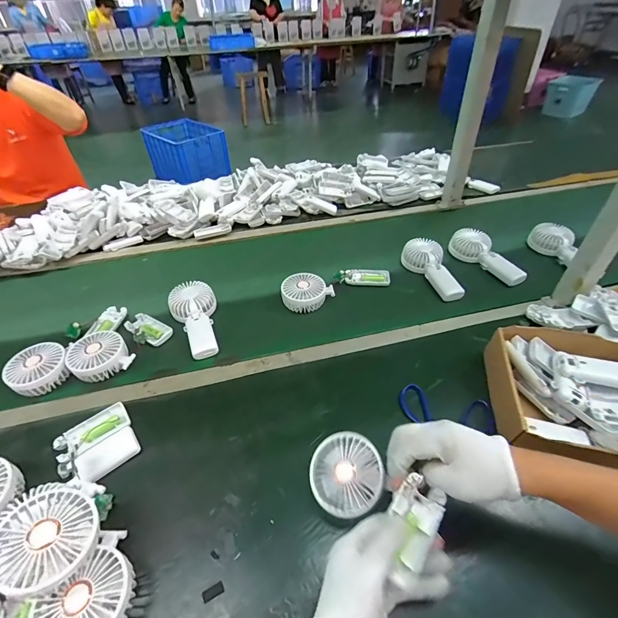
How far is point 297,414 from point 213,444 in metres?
0.126

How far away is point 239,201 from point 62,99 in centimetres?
57.1

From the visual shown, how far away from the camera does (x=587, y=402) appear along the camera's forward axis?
0.465 metres

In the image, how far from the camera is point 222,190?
101.2 centimetres

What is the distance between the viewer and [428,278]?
730 millimetres

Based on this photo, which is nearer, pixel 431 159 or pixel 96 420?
pixel 96 420

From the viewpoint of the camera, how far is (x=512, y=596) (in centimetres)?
39.9

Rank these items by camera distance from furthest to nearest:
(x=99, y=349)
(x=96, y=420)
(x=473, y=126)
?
(x=473, y=126) → (x=99, y=349) → (x=96, y=420)

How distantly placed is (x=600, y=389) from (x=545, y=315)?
0.173 meters

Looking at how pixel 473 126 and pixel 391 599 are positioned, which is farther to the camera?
pixel 473 126

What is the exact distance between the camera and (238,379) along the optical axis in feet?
1.795

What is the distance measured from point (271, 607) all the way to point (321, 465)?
0.478 ft

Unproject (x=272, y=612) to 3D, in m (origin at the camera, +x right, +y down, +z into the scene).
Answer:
(-0.038, 0.317, 0.358)

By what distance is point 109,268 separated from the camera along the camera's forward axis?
84.3 centimetres

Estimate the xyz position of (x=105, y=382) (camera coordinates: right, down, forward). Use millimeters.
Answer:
(-338, 122, 570)

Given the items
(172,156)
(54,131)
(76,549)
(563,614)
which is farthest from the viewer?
(172,156)

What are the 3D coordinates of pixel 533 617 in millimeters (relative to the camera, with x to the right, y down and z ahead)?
(252, 346, 385)

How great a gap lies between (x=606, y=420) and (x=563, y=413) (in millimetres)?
49

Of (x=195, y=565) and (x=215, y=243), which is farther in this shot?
(x=215, y=243)

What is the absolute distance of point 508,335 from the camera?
20.88 inches

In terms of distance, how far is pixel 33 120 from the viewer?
1068 millimetres

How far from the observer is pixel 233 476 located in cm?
45.7

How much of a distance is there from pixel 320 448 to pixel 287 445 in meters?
0.071
